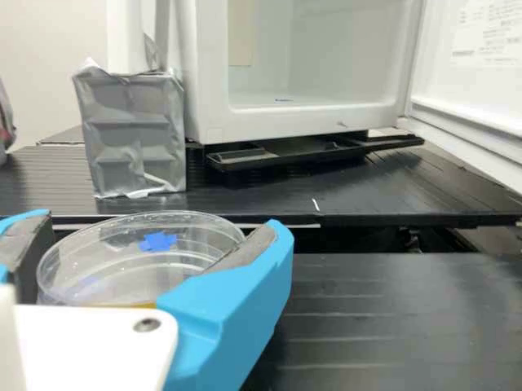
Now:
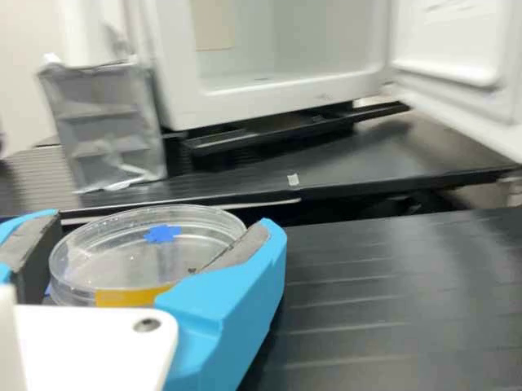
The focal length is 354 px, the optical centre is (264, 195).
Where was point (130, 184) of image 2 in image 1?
[149, 193]
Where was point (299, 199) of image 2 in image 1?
[318, 224]
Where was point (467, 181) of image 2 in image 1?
[484, 222]
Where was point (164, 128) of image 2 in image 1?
[188, 141]
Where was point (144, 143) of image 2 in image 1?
[170, 155]
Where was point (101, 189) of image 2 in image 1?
[120, 196]
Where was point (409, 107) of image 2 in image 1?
[425, 142]
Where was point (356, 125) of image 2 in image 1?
[370, 154]
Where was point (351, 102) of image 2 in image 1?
[366, 131]
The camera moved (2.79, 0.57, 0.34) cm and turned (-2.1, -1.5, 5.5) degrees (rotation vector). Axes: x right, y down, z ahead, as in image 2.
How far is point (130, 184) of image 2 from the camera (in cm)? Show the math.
Same point in image 1: (149, 193)
Lens distortion: small
With the camera's turn undone = (149, 193) rotated by (2.1, 1.5, -5.5) degrees = (159, 191)
Parallax in x = 159 - 130 = 29 px
Pixels from centre = 159 - 264 = -105 px
Depth = (focal length × move right - pixels from centre × move ahead) / parallax = (354 × 2.79 - (-105) × 0.34) / 29 = (987.66 - (-35.7)) / 29 = 1023.36 / 29 = 35.3 cm
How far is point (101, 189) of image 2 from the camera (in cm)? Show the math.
Same point in image 1: (120, 196)
Lens distortion: small
With the camera's turn undone = (120, 196) rotated by (2.1, 1.5, -5.5) degrees = (131, 196)
Parallax in x = 131 - 101 = 30 px
Pixels from centre = 131 - 264 = -133 px
Depth = (focal length × move right - pixels from centre × move ahead) / parallax = (354 × 2.79 - (-133) × 0.34) / 30 = (987.66 - (-45.22)) / 30 = 1032.88 / 30 = 34.4 cm
